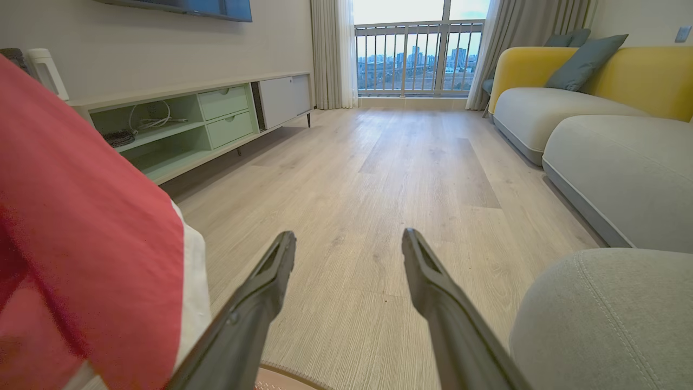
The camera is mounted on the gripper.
real distance pixel column 592, row 65 to pixel column 535, row 348: 2.46 m
pixel column 449, row 79 camera depth: 3.74 m
extra depth of pixel column 322, row 241 over pixel column 535, row 348: 0.63 m
estimated depth of pixel column 592, row 65: 1.93 m
more remote of pixel column 423, row 140 and pixel column 612, row 283: pixel column 423, row 140
distance between pixel column 492, row 70 and pixel column 612, row 283: 3.70 m
